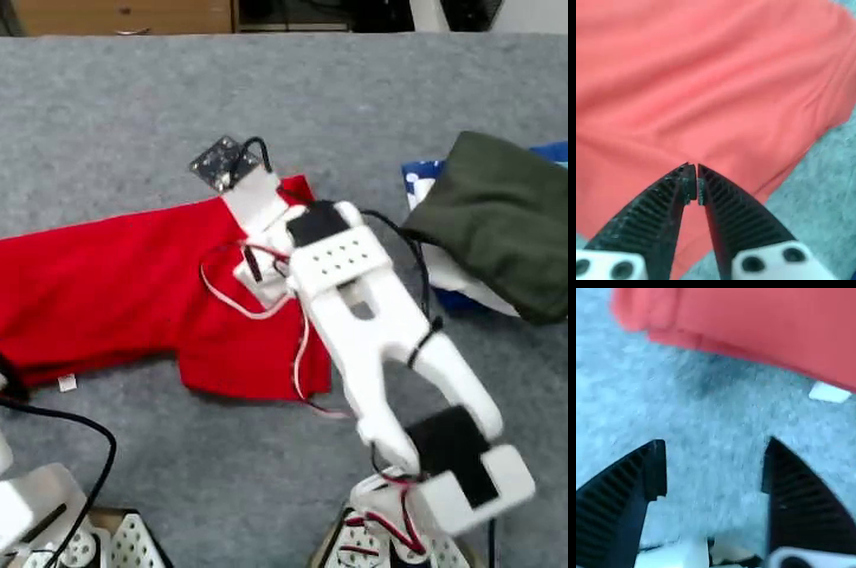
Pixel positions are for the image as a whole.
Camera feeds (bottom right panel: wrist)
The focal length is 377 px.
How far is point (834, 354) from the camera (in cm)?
13.9
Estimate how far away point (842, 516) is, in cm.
9.2
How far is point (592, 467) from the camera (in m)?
0.182
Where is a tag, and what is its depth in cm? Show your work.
Position in the image: (829, 392)
Opposite edges: (811, 389), (849, 396)
Size in the image = sqrt((849 - 811)**2 + (396 - 389)**2) = 39 px
Real size ~ 1.7 cm
Depth = focal length * real size / size in the image = 377 * 1.7 / 39 = 16.4 cm
